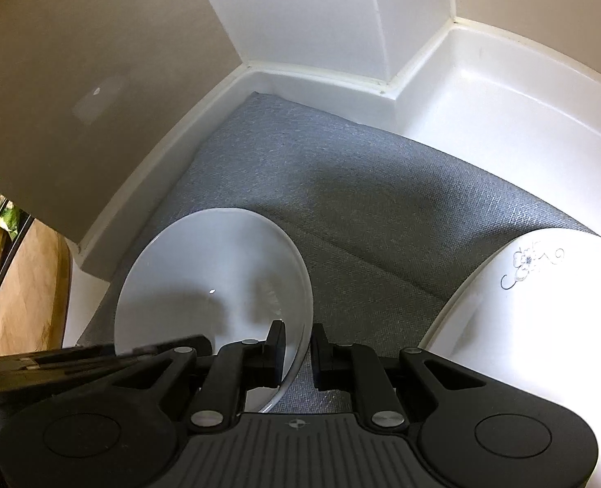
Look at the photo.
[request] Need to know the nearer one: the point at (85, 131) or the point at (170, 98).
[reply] The point at (85, 131)
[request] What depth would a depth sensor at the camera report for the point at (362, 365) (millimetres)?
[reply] 82 mm
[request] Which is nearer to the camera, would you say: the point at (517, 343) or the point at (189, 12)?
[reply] The point at (517, 343)
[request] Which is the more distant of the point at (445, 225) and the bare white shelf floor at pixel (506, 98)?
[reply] The bare white shelf floor at pixel (506, 98)
